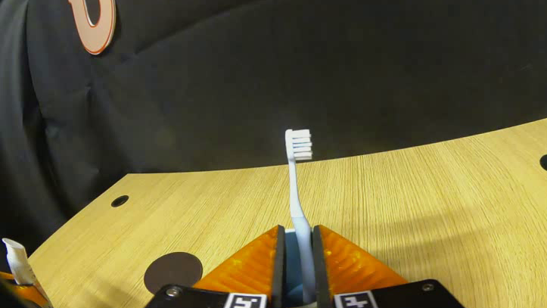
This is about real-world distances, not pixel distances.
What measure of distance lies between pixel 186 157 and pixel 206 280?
45.8 centimetres

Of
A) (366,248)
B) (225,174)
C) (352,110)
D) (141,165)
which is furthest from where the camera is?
(141,165)

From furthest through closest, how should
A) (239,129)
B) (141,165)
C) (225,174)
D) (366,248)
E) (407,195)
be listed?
(141,165), (225,174), (239,129), (407,195), (366,248)

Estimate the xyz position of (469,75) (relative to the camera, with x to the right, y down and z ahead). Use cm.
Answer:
(27.1, -11.5, 23.7)

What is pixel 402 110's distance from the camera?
0.31 meters

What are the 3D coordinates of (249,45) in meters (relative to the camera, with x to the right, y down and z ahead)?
(-0.036, -0.169, 0.303)

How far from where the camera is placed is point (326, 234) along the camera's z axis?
13.5 centimetres

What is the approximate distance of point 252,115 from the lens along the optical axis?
388 millimetres

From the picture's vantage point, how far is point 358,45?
263 mm

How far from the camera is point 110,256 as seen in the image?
1.003 ft

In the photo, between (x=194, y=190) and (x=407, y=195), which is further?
(x=194, y=190)

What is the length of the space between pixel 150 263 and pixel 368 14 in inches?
18.85

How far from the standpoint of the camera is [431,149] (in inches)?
13.40

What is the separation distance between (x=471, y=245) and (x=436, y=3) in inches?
12.53

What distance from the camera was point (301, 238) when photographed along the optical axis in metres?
0.13

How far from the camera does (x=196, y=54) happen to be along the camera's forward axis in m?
0.34

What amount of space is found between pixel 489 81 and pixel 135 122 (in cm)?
68.7

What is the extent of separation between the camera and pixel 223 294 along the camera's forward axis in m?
0.07

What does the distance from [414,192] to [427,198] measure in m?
0.02

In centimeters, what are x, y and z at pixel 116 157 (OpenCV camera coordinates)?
(-44.4, 2.7, 58.4)

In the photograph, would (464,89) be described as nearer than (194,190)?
Yes

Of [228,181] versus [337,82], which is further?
[228,181]

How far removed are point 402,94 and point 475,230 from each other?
0.23 metres
